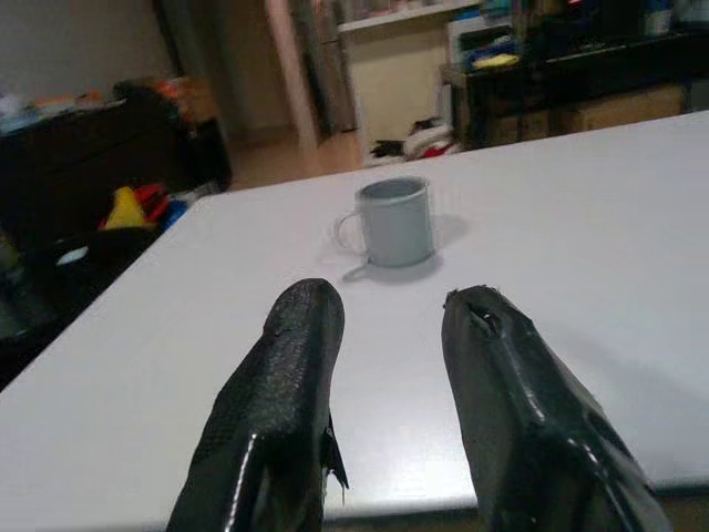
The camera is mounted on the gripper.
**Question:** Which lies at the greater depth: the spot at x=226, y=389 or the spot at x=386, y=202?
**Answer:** The spot at x=386, y=202.

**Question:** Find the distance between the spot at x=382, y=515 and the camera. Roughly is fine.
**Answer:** 233 mm.

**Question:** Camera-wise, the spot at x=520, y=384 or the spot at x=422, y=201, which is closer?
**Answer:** The spot at x=520, y=384.

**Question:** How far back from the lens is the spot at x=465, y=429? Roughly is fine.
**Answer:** 75 mm.

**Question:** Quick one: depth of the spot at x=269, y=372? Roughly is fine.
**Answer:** 66 mm.

